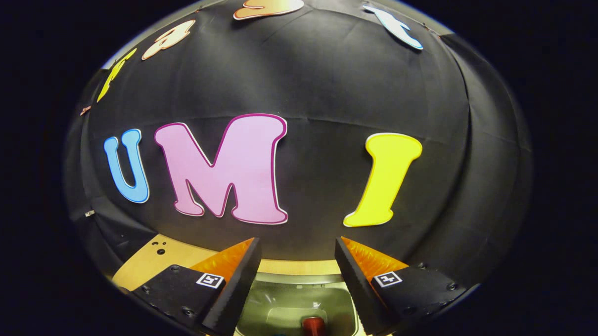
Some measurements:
i need the depth for pixel (400, 270)
Report lengths in centimetres. Answer in JSON.
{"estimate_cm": 6.0}

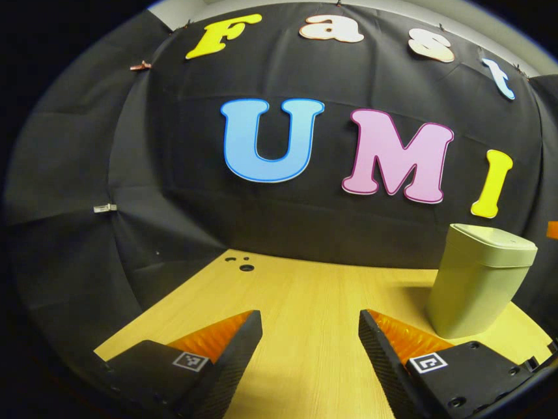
i need the depth for pixel (274, 277)
Report lengths in centimetres. Answer in JSON.
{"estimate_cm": 66.2}

